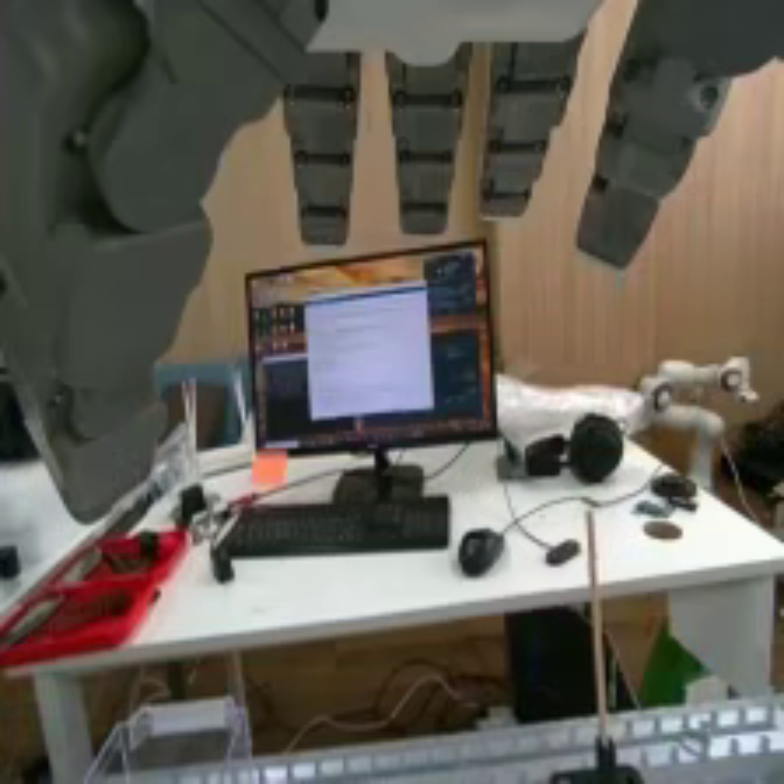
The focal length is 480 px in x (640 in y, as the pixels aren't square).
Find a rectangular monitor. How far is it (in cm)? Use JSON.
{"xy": [393, 348], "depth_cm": 106.3}
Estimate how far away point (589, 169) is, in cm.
242.2
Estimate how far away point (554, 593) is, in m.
0.72
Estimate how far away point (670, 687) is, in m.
1.11
